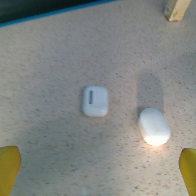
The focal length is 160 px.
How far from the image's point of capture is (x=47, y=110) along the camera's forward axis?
28.1 centimetres

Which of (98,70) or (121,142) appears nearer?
(121,142)

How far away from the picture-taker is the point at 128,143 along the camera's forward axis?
10.04 inches

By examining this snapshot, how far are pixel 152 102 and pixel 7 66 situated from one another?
303 millimetres

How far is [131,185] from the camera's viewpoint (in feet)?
0.736

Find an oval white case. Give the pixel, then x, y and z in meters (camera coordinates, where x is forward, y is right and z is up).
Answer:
(154, 126), at (0.244, 0.086, -0.044)

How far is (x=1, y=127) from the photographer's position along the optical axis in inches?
10.26

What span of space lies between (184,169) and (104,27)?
1.285 ft

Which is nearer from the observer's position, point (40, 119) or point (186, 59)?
point (40, 119)

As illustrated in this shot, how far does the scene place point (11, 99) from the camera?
0.948 ft

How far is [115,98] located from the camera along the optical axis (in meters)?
0.299

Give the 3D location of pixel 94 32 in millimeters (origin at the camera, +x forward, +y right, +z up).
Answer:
(399, -9, 166)

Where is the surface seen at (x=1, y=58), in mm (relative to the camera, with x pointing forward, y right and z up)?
(341, -210, 86)

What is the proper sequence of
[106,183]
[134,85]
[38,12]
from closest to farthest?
[106,183] → [134,85] → [38,12]

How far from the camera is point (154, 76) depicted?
13.03 inches

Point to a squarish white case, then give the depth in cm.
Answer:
(95, 101), 26.9 cm

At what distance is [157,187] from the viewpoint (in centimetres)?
22.4

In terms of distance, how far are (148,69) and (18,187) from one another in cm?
31.2

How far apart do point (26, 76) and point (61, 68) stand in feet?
0.233
